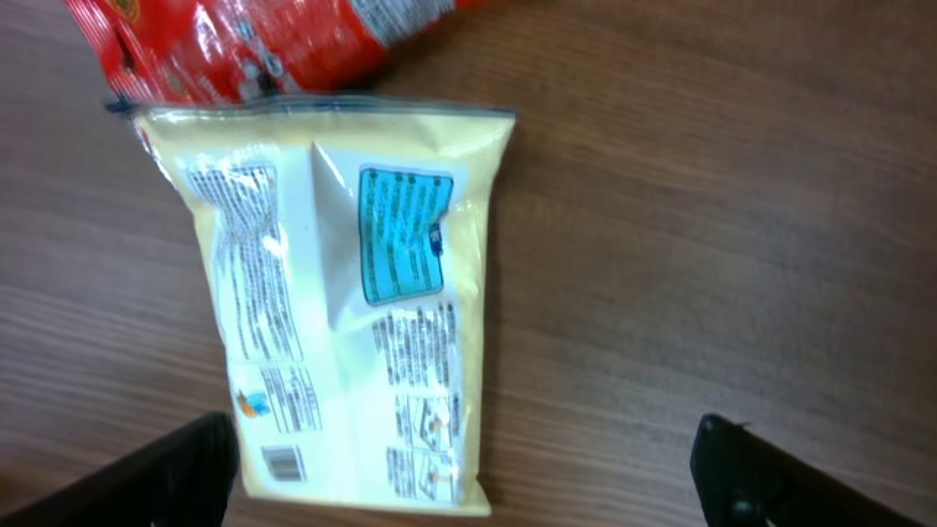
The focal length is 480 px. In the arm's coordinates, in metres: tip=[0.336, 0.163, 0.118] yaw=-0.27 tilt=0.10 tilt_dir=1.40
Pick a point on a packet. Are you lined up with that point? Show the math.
Packet: pixel (333, 185)
Where the gripper would land: (467, 262)
Error right in the picture ≈ -0.048 m
Error up in the picture ≈ 0.034 m
Picture right, in the arm's axes = (cos(yaw), sin(yaw)) = (cos(-0.27), sin(-0.27)) = (0.964, -0.267)
Picture up, in the arm's axes = (-sin(yaw), cos(yaw)) = (0.267, 0.964)
Move = error right × picture right + error up × picture up = -0.048 × (0.964, -0.267) + 0.034 × (0.267, 0.964) = (-0.037, 0.046) m
Goal = tip + move = (0.336, 0.163) + (-0.037, 0.046) = (0.299, 0.209) m
Length of the move = √((-0.037)² + 0.046²) = 0.059 m
Lined up (within 0.02 m)? 0.059 ≥ 0.02, so no
